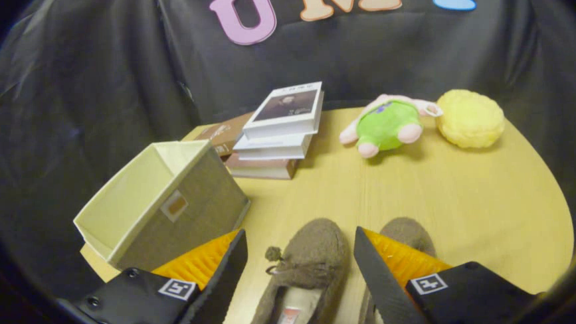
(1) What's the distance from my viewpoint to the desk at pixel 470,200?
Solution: Close to 27.0 cm.
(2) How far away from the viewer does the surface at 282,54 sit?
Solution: Somewhere near 78.4 cm.
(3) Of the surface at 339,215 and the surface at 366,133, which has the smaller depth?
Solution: The surface at 339,215 is in front.
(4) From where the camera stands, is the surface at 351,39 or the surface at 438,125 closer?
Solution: Looks like the surface at 438,125.
